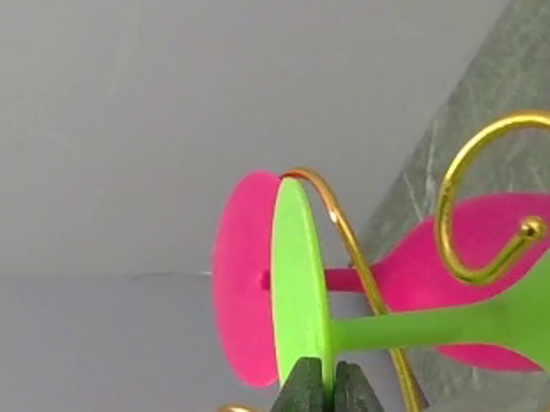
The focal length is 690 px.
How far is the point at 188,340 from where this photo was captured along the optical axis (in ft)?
2.124

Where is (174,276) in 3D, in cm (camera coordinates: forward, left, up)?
(70.4, 10.0, -7.2)

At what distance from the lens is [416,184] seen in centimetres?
69.0

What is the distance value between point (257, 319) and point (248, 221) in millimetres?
35

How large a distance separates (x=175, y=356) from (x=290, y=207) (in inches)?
19.24

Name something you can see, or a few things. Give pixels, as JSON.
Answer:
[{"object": "pink glass", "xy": [243, 282]}]

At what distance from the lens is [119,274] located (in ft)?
2.229

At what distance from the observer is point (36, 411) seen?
539 mm

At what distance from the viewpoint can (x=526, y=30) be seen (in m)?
0.582

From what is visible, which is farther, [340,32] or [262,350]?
[340,32]

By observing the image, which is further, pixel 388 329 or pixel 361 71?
pixel 361 71

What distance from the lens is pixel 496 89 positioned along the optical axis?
607 mm

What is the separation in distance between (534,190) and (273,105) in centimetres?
23.0

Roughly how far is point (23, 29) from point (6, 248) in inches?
8.09

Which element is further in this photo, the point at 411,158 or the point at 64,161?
the point at 411,158

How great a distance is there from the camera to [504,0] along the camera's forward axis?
60.3 centimetres

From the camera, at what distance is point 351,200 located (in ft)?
2.377

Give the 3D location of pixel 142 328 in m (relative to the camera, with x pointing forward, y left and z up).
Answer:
(0.639, 0.121, -0.113)
